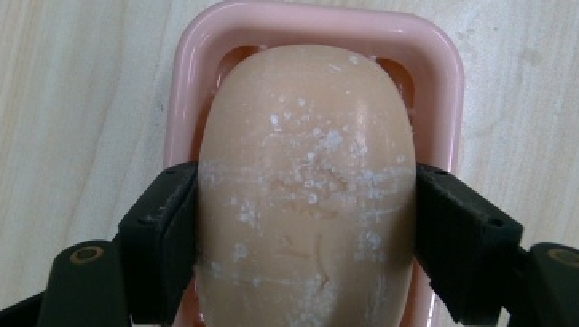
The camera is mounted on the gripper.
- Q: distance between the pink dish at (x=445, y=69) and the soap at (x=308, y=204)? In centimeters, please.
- 6.1 centimeters
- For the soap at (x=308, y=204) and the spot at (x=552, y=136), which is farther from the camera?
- The spot at (x=552, y=136)
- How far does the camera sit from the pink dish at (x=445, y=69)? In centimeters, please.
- 10.1 centimeters
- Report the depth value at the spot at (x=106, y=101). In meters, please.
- 0.131 meters
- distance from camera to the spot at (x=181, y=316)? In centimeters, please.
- 10.1 centimeters
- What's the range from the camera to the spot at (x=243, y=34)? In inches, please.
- 4.2 inches
